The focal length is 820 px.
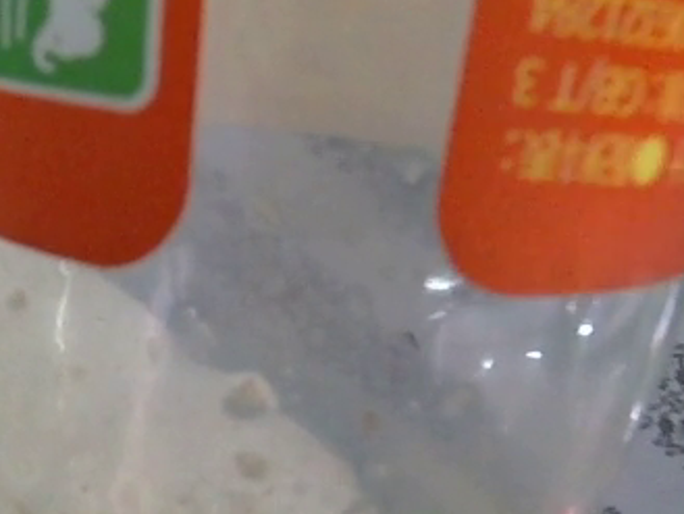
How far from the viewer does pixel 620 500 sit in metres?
0.682

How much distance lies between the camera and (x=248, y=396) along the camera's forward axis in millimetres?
55

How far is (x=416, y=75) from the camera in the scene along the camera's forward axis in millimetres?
51

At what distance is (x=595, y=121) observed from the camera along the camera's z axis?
0.055m

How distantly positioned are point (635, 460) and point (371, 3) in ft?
2.217

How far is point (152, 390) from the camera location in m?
0.055

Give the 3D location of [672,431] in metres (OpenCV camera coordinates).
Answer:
(0.247, 0.133, 0.644)

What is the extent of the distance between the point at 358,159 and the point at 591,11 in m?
0.016

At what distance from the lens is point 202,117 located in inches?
1.98

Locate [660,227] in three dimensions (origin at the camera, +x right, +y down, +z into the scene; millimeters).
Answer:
(22, -2, 60)

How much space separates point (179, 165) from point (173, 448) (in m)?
0.020

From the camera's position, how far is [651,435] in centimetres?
64.9

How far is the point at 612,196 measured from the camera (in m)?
0.057

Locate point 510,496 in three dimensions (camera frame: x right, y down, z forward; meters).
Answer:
(0.013, 0.018, 0.062)

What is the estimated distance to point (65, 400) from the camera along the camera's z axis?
5.7 centimetres

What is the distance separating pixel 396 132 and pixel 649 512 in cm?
71.2

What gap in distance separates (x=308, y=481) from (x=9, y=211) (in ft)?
0.092
